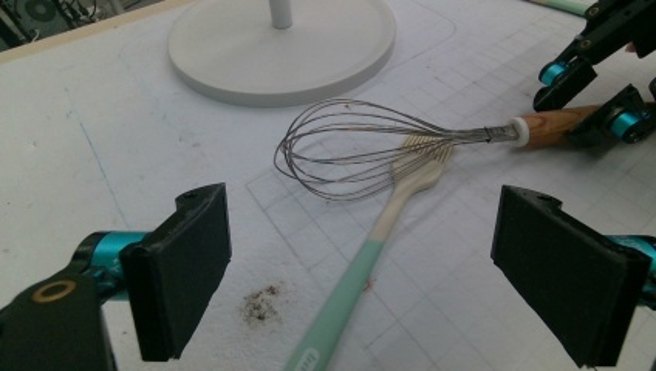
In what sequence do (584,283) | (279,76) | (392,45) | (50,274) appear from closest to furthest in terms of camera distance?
(584,283), (50,274), (279,76), (392,45)

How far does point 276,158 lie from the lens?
226 mm

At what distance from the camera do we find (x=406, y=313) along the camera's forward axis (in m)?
0.163

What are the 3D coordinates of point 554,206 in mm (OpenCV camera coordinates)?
(56, 5, 82)

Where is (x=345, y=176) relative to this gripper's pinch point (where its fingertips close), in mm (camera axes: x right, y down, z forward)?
(2, -12, 101)

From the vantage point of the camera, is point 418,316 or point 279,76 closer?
point 418,316

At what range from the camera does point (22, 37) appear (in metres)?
1.162

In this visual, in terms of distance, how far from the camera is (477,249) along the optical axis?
182 mm

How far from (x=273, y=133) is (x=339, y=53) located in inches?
3.81

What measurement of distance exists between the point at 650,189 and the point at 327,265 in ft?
0.664

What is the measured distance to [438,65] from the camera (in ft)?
0.930

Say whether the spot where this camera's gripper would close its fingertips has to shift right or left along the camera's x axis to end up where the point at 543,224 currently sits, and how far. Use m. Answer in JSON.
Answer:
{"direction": "right", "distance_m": 0.041}

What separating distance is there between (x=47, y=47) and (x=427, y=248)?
0.390 metres

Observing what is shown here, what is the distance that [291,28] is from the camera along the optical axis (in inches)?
12.03

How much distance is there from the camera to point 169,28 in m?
0.334

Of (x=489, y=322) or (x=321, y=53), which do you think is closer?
(x=489, y=322)

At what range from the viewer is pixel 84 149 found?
0.776 feet

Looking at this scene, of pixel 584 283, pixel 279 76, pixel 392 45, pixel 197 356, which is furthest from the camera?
pixel 392 45

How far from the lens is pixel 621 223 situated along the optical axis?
0.189m

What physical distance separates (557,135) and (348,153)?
5.24 inches

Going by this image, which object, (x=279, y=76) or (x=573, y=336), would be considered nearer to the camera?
(x=573, y=336)

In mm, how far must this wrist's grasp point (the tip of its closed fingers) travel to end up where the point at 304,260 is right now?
79

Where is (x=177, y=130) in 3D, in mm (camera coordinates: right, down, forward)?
(-111, -40, 245)

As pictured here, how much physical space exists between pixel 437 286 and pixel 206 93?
0.217 m

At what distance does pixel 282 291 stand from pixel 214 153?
110 mm

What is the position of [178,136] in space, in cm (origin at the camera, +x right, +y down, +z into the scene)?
(-10.7, -3.5, 24.1)

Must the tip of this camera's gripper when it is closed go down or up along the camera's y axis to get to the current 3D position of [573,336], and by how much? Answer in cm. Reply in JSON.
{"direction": "down", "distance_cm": 2.4}
